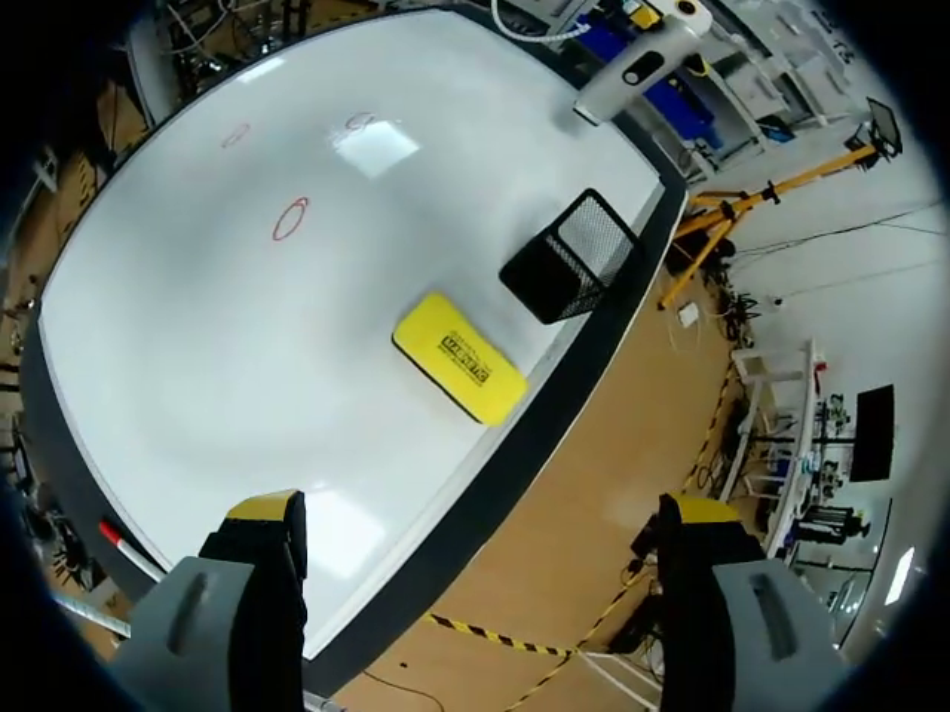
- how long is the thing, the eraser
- 112 millimetres.
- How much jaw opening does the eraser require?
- 51 millimetres.
